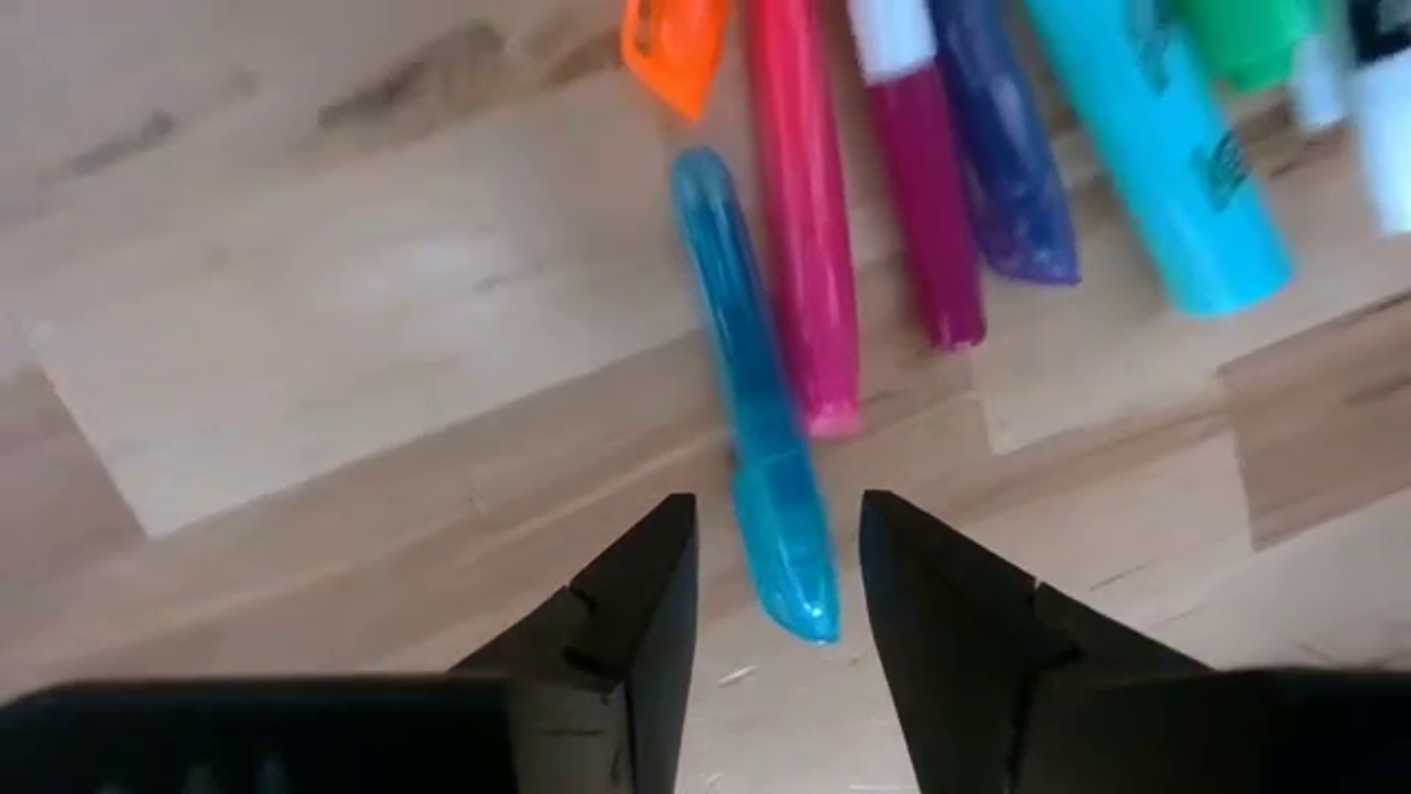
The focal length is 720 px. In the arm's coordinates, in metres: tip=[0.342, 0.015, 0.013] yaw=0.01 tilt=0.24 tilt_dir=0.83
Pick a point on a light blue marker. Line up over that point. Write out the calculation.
Light blue marker: pixel (755, 391)
Going straight down, the gripper lands at: (763, 489)
Offset right in the picture ≈ -0.001 m
Offset up in the picture ≈ 0.017 m
Picture right, in the arm's axes = (cos(yaw), sin(yaw)) = (cos(0.01), sin(0.01)) = (1.000, 0.010)
Picture up, in the arm's axes = (-sin(yaw), cos(yaw)) = (-0.010, 1.000)
Move = offset right × picture right + offset up × picture up = -0.001 × (1.000, 0.010) + 0.017 × (-0.010, 1.000) = (-0.001, 0.017) m
Goal = tip + move = (0.342, 0.015) + (-0.001, 0.017) = (0.341, 0.032) m
Length of the move = √((-0.001)² + 0.017²) = 0.017 m
Lined up before moving (within 0.02 m)? 0.017 < 0.02, so yes
